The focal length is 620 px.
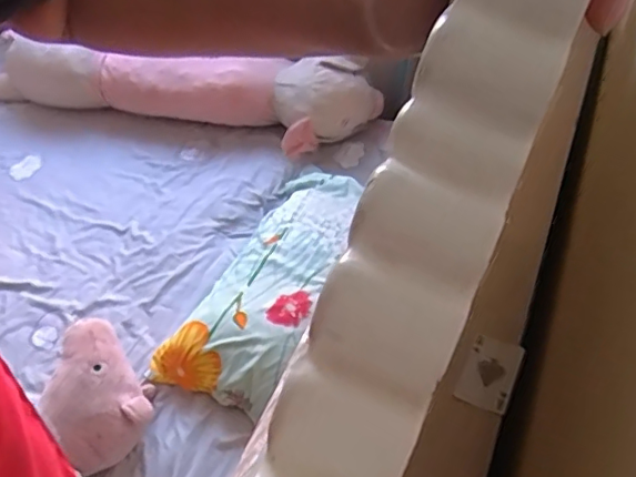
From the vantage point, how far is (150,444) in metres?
1.196

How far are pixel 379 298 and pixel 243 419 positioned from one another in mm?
1087

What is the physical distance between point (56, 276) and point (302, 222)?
1.992 feet

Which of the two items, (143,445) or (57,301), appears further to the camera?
(57,301)

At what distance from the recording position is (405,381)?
0.521ft

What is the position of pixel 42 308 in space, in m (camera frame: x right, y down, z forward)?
(-0.624, 0.160, 1.430)

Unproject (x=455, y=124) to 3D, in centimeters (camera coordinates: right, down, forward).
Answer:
(3.8, -3.1, 17.1)

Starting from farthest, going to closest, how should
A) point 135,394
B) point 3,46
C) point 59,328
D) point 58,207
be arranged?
point 3,46 > point 58,207 > point 59,328 > point 135,394

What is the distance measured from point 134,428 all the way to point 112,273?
472 millimetres

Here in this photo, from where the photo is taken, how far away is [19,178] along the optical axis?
182.4 cm

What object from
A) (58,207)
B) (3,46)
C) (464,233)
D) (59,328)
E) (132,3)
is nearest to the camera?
(464,233)

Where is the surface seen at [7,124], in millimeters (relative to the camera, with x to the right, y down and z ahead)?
(-968, -355, 1957)

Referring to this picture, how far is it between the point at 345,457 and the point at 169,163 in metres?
1.638

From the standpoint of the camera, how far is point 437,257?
0.160 metres

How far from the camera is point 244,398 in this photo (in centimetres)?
117.8

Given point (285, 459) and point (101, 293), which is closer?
point (285, 459)

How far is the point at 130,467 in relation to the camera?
46.60 inches

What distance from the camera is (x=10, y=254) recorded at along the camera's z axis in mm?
1565

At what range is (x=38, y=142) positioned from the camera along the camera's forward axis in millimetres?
1873

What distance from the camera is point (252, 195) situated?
157.1cm

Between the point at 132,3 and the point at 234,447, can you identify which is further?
the point at 234,447

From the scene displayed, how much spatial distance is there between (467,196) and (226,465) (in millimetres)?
1106

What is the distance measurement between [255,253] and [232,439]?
1.267ft
